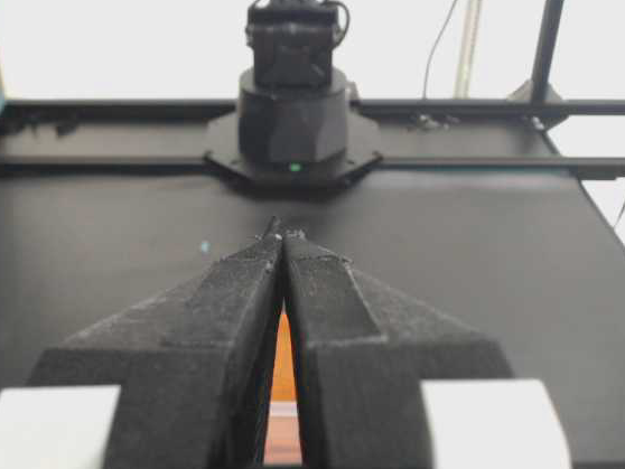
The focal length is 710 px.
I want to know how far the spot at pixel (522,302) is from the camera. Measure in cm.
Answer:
About 55.8 centimetres
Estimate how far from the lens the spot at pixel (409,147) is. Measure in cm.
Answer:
About 80.1 centimetres
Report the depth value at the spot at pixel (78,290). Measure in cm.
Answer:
About 56.2 centimetres
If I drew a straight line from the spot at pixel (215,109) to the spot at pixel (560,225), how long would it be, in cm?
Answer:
About 43.6 centimetres
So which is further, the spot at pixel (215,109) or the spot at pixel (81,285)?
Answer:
The spot at pixel (215,109)
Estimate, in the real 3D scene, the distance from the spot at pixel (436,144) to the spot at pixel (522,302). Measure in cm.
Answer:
About 29.1 centimetres
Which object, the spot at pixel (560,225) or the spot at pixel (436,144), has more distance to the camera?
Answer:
The spot at pixel (436,144)
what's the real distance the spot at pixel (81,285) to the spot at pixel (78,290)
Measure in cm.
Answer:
About 0.6 centimetres
